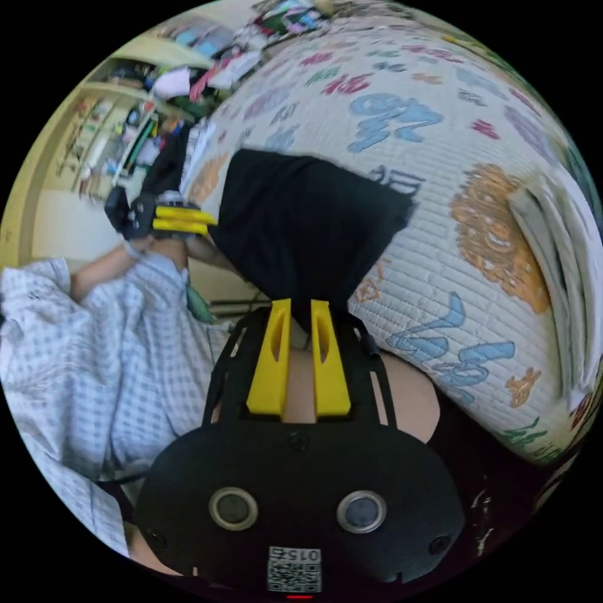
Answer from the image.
Would you say the spot at (353, 249) lies more than 0.3 m from where the camera is? Reply YES or NO.
NO
Tell me the distance between the camera and the spot at (341, 297). Use m. Round it.
About 0.18 m
Check which of the spot at (255, 336) and the spot at (445, 331) is farther from the camera.
The spot at (445, 331)
